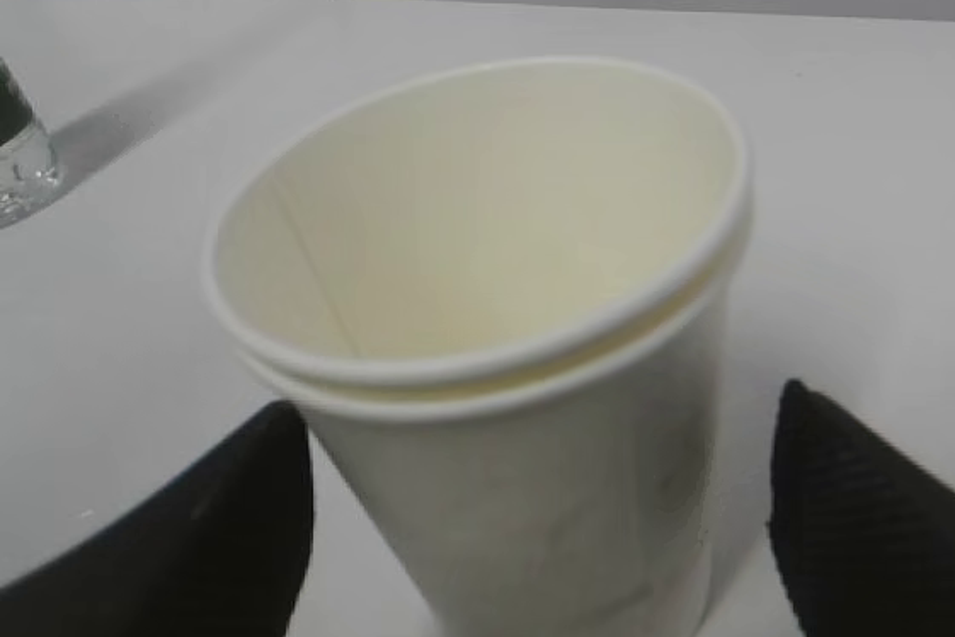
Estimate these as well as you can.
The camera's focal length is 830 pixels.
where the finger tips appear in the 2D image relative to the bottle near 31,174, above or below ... below
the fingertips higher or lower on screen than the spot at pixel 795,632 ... higher
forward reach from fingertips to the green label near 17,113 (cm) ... 21.8
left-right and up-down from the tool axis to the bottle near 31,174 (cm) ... 19.3 left, then 2.8 down
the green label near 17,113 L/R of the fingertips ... left
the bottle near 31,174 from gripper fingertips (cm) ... 29.2
